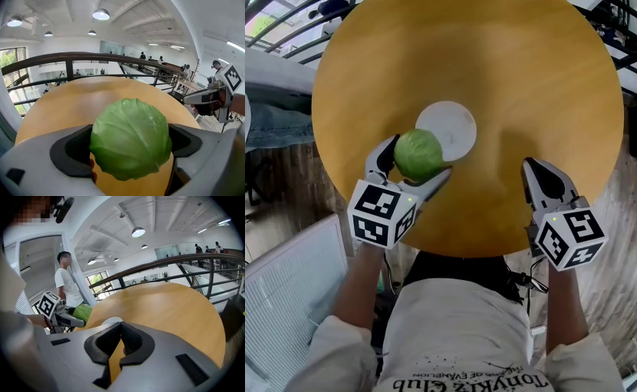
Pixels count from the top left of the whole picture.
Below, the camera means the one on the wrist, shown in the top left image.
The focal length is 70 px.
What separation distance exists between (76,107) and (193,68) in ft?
23.748

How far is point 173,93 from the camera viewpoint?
1496mm

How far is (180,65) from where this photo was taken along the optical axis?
4.431m

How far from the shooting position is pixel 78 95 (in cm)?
38.5

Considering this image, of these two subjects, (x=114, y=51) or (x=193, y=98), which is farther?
(x=114, y=51)

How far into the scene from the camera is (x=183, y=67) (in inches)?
154.78

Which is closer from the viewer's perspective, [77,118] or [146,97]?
[77,118]

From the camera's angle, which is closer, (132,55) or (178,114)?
(178,114)

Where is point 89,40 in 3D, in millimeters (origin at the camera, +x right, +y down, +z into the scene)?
(-2944, -4762, 4506)

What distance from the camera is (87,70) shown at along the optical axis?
212.18 inches

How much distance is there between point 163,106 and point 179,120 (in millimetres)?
134

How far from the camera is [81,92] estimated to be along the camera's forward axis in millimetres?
421

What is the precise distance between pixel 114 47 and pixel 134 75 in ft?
22.033

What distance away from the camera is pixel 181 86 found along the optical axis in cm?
210.9

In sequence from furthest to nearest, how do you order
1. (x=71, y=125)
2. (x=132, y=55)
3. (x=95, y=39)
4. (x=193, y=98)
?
(x=132, y=55), (x=95, y=39), (x=71, y=125), (x=193, y=98)

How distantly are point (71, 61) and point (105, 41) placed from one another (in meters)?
6.741

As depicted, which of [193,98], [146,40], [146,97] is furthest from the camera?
[146,40]

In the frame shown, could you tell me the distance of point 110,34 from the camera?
4633mm

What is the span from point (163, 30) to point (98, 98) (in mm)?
6051

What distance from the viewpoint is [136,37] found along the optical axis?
5456 millimetres

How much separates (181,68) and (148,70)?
2919 millimetres

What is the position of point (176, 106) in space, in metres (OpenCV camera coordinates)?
(0.392, 0.069, 0.416)

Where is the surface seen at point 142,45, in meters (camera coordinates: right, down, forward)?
(1.968, -5.586, 5.892)
